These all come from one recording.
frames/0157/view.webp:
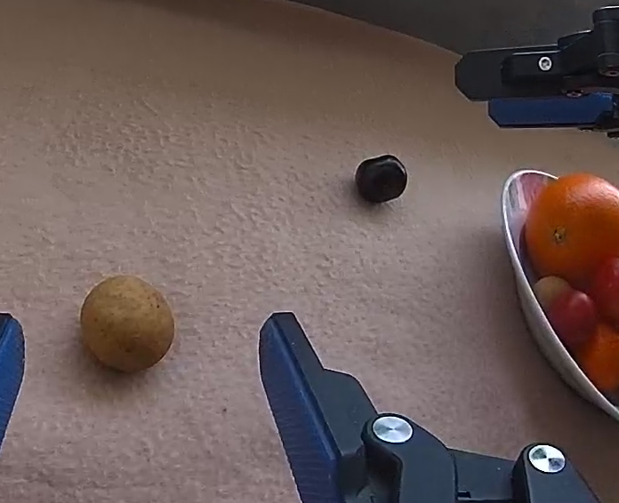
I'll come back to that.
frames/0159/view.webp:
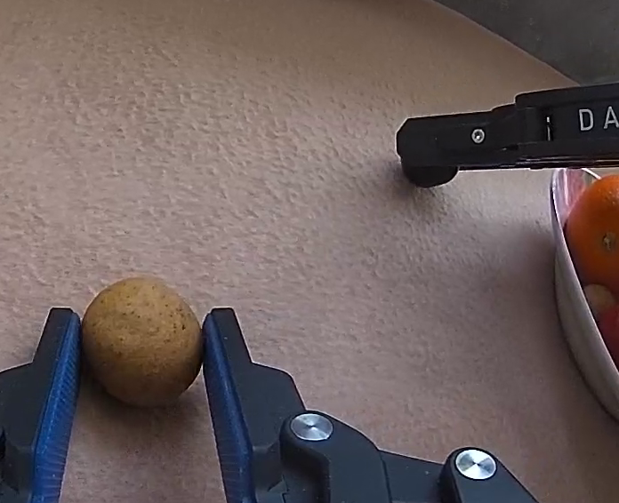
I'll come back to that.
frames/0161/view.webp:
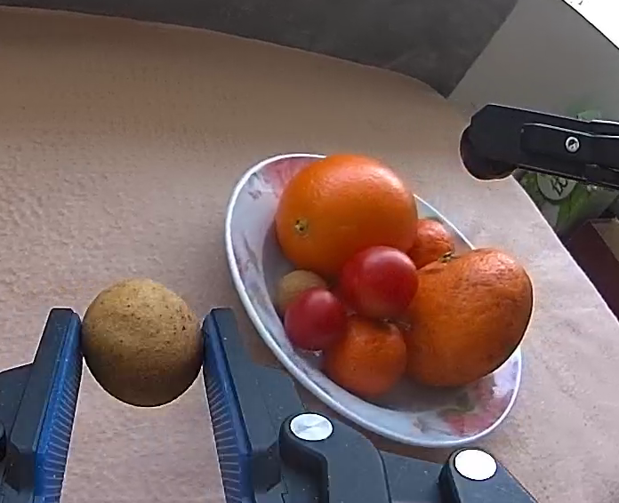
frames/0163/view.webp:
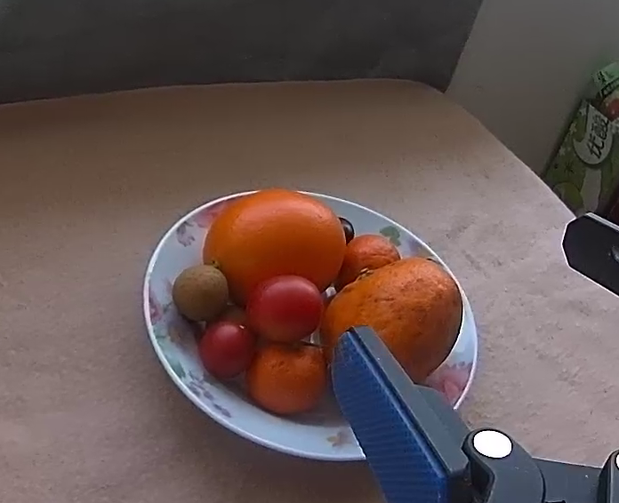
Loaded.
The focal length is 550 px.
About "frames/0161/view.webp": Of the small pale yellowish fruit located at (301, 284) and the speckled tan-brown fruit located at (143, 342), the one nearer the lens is the speckled tan-brown fruit.
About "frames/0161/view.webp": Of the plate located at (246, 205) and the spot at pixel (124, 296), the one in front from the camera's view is the spot at pixel (124, 296).
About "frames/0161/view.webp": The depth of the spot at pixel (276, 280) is 10 inches.
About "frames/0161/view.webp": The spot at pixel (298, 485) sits 3 inches from the camera.
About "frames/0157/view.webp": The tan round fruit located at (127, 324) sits 6 inches from the camera.
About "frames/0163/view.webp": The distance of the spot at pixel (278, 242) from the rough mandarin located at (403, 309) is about 3 inches.
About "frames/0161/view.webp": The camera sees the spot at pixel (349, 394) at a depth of 9 inches.
